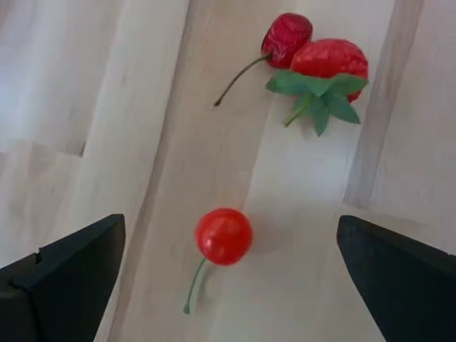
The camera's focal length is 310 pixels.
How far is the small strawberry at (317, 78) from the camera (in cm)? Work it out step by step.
Physical size ≈ 3.0 cm
Endpoints: (307, 45), (329, 115)
Size in the image = sqrt((329 - 307)^2 + (115 - 45)^2) = 73 px
Distance = focal length * physical size / size in the image = 310 * 3.0 / 73 = 12.7 cm
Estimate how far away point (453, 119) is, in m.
0.139
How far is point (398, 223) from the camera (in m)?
0.141
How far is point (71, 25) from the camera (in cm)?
16.3
